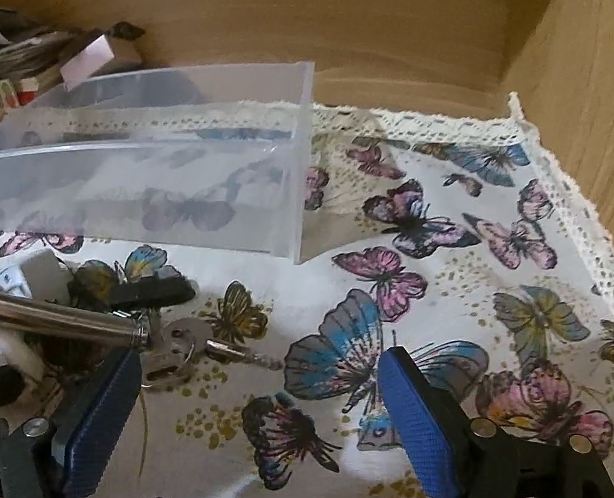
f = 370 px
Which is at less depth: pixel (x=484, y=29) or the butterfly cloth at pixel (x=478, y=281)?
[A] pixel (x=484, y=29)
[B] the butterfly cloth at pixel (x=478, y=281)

B

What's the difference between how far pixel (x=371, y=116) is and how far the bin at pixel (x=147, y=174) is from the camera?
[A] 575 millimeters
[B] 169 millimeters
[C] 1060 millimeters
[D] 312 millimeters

B

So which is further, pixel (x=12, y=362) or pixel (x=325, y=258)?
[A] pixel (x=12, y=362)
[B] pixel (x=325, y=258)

B

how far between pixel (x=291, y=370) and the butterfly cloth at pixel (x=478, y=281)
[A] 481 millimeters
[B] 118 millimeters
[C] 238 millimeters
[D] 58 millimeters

B

